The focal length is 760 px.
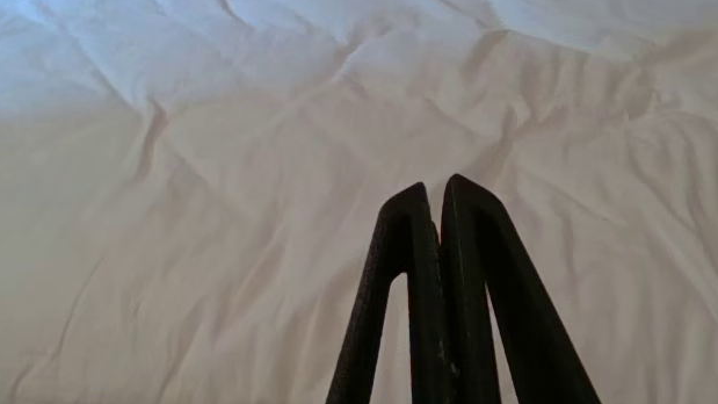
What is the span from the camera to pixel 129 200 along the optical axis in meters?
0.592

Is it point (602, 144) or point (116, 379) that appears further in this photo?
point (602, 144)

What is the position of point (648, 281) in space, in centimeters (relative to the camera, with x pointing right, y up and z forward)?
(20.1, -5.5, 51.3)

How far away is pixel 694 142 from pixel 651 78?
0.101 m

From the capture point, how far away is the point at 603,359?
0.474 m

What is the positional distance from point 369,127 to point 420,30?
17.5 cm

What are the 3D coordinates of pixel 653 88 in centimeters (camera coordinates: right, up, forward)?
(27.3, 10.5, 69.3)

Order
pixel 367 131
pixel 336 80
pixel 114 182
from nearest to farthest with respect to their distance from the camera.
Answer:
pixel 114 182, pixel 367 131, pixel 336 80

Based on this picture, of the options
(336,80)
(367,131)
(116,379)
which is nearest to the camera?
(116,379)

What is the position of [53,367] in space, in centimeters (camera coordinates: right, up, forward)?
(-20.4, -11.1, 49.7)

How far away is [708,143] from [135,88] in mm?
515

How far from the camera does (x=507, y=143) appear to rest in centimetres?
63.5

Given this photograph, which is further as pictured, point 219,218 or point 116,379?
point 219,218

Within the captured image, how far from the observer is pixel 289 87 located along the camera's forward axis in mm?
707

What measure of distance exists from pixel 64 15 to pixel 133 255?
15.42 inches

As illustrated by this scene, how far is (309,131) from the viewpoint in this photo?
2.136ft

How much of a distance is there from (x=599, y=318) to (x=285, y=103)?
342mm

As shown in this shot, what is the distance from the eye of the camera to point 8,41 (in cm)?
78.0

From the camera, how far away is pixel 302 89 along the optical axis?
0.703 m

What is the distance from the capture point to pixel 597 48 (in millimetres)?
748

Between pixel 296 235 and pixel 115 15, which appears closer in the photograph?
pixel 296 235

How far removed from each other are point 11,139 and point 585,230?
1.589ft

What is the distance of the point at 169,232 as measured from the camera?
0.563 metres
